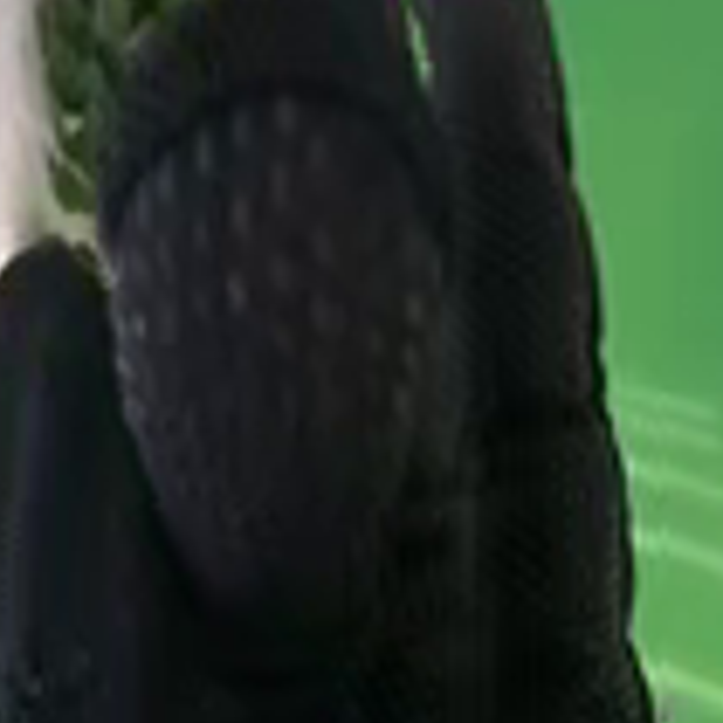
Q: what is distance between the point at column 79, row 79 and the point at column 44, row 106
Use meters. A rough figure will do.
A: About 0.14 meters.
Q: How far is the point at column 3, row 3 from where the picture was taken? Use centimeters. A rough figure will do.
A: About 254 centimeters.
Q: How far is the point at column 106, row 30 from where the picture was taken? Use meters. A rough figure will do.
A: About 2.66 meters.
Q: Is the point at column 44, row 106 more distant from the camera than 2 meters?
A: Yes.
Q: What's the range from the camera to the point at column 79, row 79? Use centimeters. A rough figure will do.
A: About 268 centimeters.
